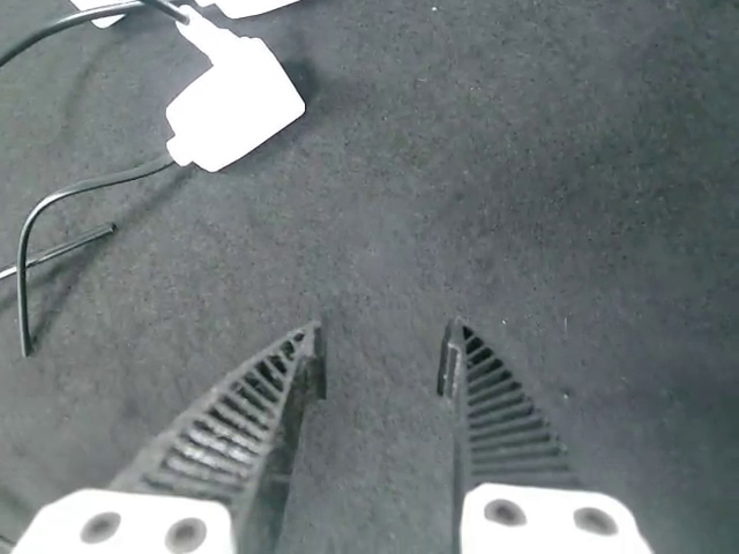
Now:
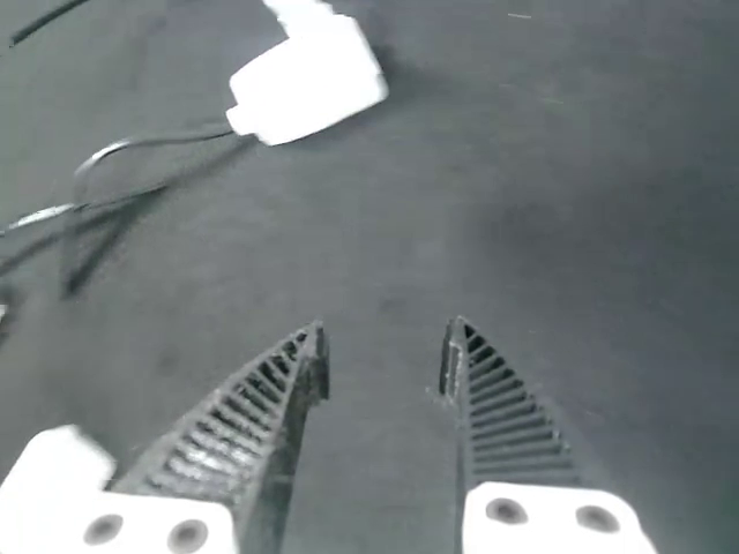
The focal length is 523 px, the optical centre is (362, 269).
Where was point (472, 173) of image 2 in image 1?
[406, 170]
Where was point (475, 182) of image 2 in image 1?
[410, 178]
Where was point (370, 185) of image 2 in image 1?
[310, 196]
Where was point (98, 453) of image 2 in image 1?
hidden
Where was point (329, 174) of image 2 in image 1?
[269, 192]
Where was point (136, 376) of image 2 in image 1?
[107, 423]
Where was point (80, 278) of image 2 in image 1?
[40, 333]
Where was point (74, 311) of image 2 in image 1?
[38, 366]
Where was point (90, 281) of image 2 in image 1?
[50, 334]
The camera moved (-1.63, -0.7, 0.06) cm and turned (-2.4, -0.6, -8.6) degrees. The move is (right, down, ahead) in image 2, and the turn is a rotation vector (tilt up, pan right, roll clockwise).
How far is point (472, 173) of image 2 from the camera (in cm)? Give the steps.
In image 1: (406, 170)
Lens distortion: small
Without the rotation = (406, 170) rotated by (2.4, 0.6, 8.6) degrees = (428, 155)
Disparity in x = 428 - 472 = -44 px
Pixels from centre = 428 - 362 = 66 px
Depth = (focal length * move right - pixels from centre * move ahead) / disparity = (523 * (-1.63) - 66 * 0.06) / (-44) = (-852.49 - 3.96) / (-44) = -856.45 / (-44) = 19.5 cm
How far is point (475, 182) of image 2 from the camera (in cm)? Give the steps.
In image 1: (410, 178)
Lens distortion: small
Without the rotation = (410, 178) rotated by (2.4, 0.6, 8.6) degrees = (431, 164)
Disparity in x = 431 - 475 = -44 px
Pixels from centre = 431 - 362 = 69 px
Depth = (focal length * move right - pixels from centre * move ahead) / disparity = (523 * (-1.63) - 69 * 0.06) / (-44) = (-852.49 - 4.14) / (-44) = -856.63 / (-44) = 19.5 cm
